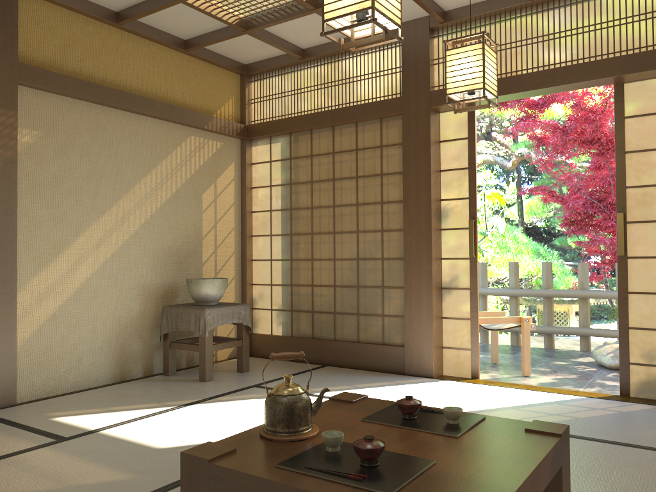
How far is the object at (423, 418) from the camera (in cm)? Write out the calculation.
Edges: (362, 420), (485, 417)
True size ≈ 48.5 cm
Size in the image = √((485 - 362)² + (420 - 417)²) = 123 px
Focal length ≈ 570 px
Depth = focal length × true size / size in the image = 570 × 48.5 / 123 = 224.8 cm
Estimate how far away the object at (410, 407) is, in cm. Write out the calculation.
Edges: (396, 403), (421, 403)
True size ≈ 10.0 cm
Size in the image = 421 - 396 = 25 px
Depth = focal length × true size / size in the image = 570 × 10.0 / 25 = 228.0 cm
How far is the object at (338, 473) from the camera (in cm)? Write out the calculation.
Edges: (306, 466), (365, 479)
True size ≈ 17.7 cm
Size in the image = √((365 - 306)² + (479 - 466)²) = 60 px
Depth = focal length × true size / size in the image = 570 × 17.7 / 60 = 168.2 cm
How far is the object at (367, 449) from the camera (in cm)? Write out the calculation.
Edges: (353, 446), (385, 446)
True size ≈ 9.8 cm
Size in the image = 385 - 353 = 32 px
Depth = focal length × true size / size in the image = 570 × 9.8 / 32 = 174.6 cm
